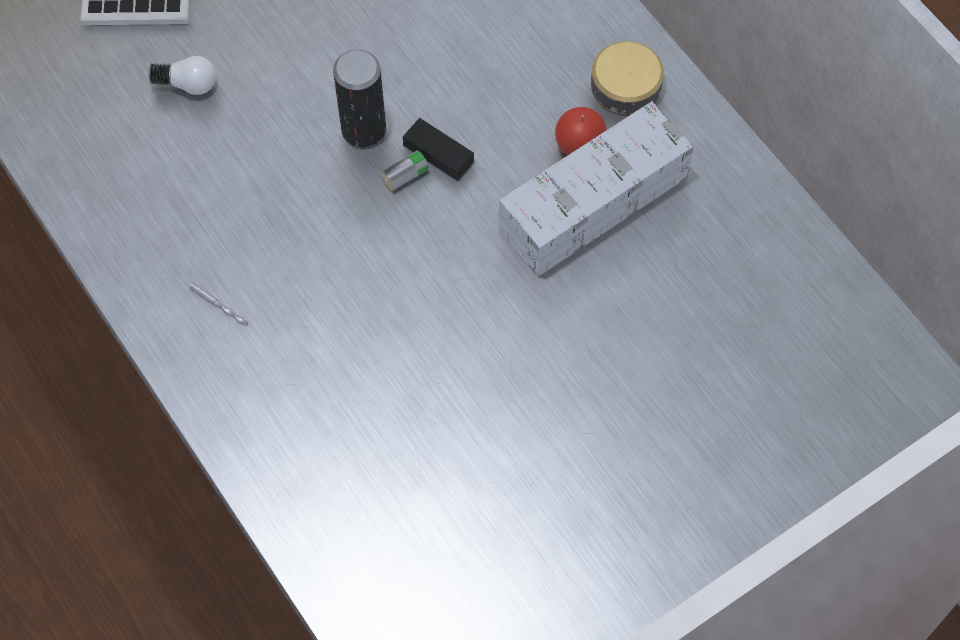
The actual distance between point column 279, row 104 and point column 651, row 1 is close to 0.69 metres.
The box at pixel column 594, row 188 lies at roughly 1.99 metres from the camera.
Taking depth into account, the battery at pixel column 404, row 170 and the box at pixel column 594, row 188 are 0.23 metres apart.
The can at pixel column 626, row 77 and point column 164, row 125 sit about 0.55 metres from each other.
Point column 842, row 163 and point column 300, row 496 sit about 0.88 metres from each other.
In this image, the depth of the can at pixel column 626, row 77 is roughly 2.10 metres.
